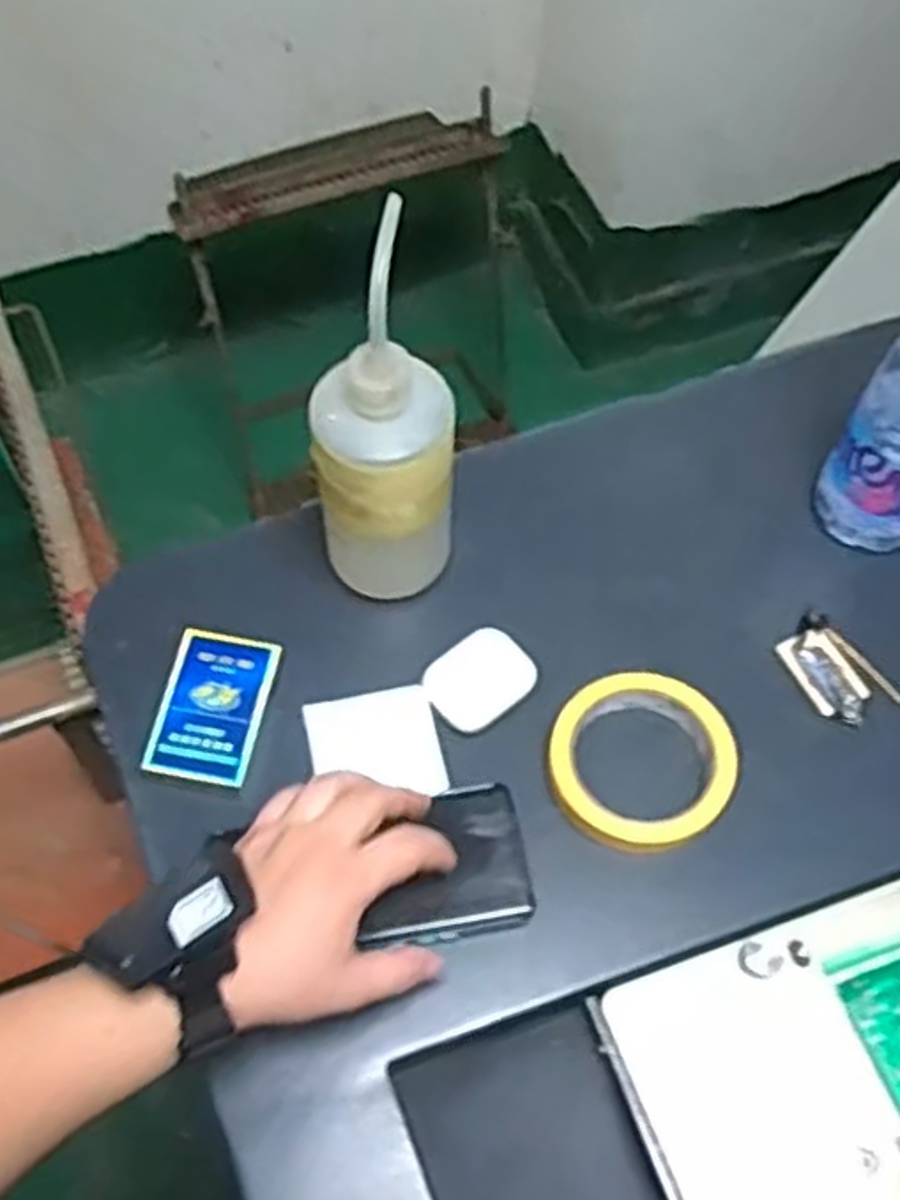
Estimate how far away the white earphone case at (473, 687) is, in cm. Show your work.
Edge pixels: (437, 715), (523, 648)
True size ~ 6.1 cm
Size in the image = sqrt((523 - 437)**2 + (715 - 648)**2) = 109 px
Focal length ~ 1130 px
Distance from the camera = focal length * true size / size in the image = 1130 * 6.1 / 109 = 63.2 cm
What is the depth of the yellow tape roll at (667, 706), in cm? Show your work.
Edge pixels: (545, 761), (740, 763)
True size ~ 10.6 cm
Size in the image = sqrt((740 - 545)**2 + (763 - 761)**2) = 195 px
Distance from the camera = focal length * true size / size in the image = 1130 * 10.6 / 195 = 61.4 cm
